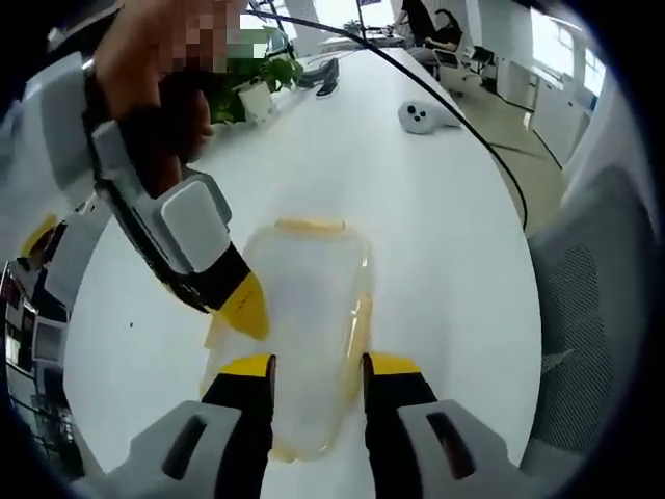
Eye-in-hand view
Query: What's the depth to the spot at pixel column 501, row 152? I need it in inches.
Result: 51.8in
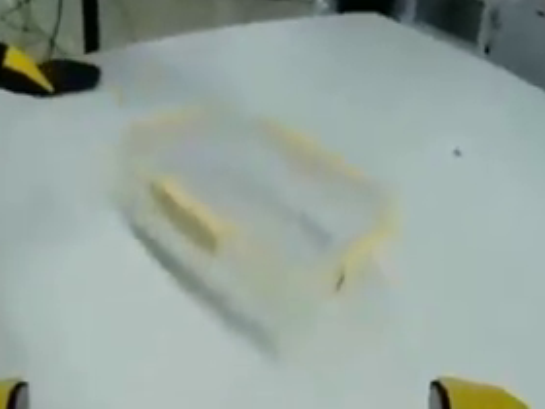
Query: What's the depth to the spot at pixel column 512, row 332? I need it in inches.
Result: 10.8in
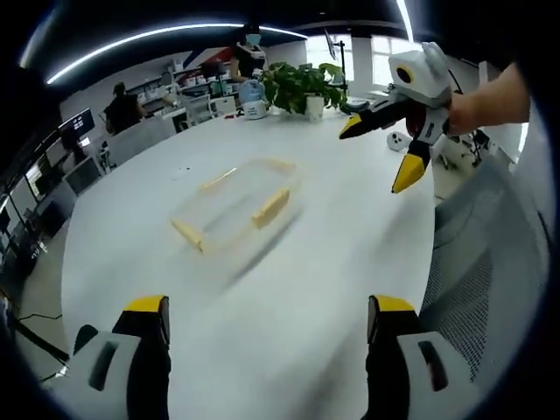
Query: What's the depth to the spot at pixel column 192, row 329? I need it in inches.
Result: 6.6in
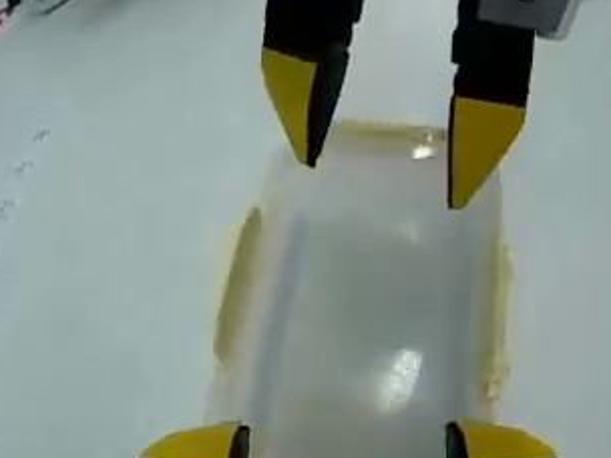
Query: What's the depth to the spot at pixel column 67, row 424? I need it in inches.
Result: 9.2in
